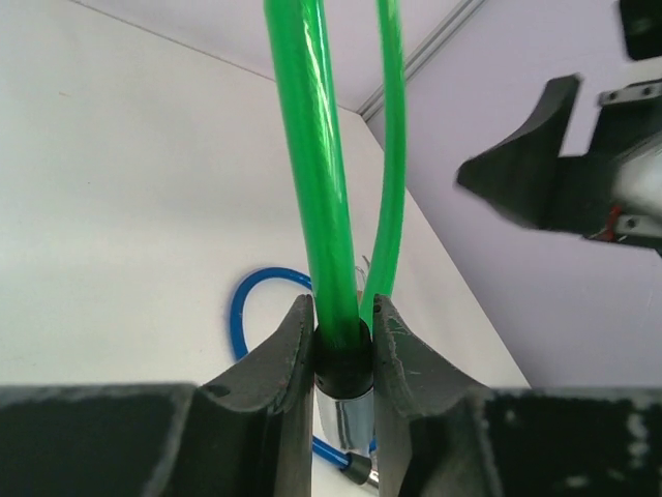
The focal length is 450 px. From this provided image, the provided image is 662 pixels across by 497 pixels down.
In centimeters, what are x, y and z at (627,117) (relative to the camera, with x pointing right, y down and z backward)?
(17.7, -7.8, -25.5)

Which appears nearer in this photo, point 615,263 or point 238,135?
point 238,135

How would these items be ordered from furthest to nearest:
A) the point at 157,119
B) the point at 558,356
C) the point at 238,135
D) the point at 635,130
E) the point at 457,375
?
the point at 558,356 → the point at 238,135 → the point at 157,119 → the point at 635,130 → the point at 457,375

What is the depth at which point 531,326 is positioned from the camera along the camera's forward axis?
84.5cm

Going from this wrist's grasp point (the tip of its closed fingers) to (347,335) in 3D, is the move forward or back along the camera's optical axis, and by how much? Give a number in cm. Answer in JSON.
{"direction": "back", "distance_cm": 4.5}

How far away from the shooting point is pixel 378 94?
3.373ft

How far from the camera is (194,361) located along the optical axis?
1.231 feet

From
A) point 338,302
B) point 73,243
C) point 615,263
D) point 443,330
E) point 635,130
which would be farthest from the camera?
point 615,263

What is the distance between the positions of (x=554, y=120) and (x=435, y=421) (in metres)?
0.27

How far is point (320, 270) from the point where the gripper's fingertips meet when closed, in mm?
46

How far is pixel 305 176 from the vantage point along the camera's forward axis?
9.7 cm

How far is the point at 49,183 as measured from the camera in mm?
382

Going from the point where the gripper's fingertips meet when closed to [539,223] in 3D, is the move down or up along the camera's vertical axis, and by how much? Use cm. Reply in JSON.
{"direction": "up", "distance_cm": 3.3}

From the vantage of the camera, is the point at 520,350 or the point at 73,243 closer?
the point at 73,243

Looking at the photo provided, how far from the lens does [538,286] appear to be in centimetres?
83.8

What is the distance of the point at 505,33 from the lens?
2.849 ft

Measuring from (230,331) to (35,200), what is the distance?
7.55 inches

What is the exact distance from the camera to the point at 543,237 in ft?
2.73

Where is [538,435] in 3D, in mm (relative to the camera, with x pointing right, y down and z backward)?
(15, 14, -32)

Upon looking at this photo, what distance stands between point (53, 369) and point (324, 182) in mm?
291

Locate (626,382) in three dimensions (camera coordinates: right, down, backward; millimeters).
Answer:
(518, 235, -749)

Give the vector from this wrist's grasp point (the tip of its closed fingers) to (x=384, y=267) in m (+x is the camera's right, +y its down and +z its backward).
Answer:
(0.014, -0.011, -0.012)

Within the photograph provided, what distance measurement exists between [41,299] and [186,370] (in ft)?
0.38

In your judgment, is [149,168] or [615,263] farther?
[615,263]

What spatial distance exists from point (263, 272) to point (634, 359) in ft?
2.20

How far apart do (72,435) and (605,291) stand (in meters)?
0.90

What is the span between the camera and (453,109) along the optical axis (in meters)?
0.94
